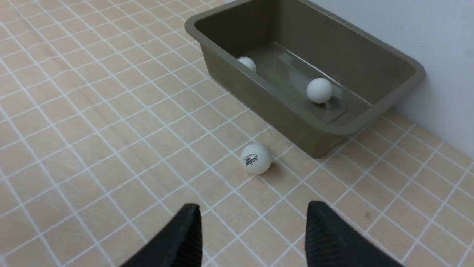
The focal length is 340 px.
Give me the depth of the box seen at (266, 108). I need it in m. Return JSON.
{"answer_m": 0.476}
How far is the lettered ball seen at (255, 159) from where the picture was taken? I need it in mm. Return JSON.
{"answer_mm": 421}
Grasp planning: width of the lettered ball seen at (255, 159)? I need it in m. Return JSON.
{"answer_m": 0.037}
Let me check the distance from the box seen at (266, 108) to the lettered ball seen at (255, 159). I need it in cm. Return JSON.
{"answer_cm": 9.0}
